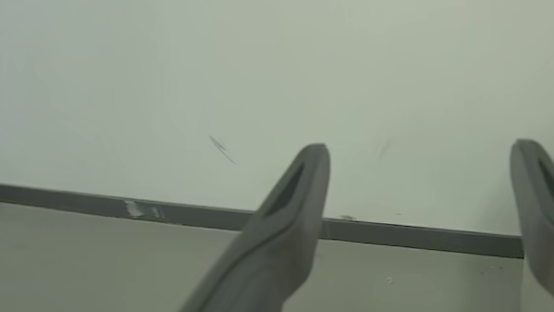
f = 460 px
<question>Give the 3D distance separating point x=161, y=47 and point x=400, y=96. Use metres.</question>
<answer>0.325 metres</answer>
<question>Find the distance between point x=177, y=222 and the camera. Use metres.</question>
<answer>0.870 metres</answer>
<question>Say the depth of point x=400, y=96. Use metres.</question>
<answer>0.563 metres</answer>
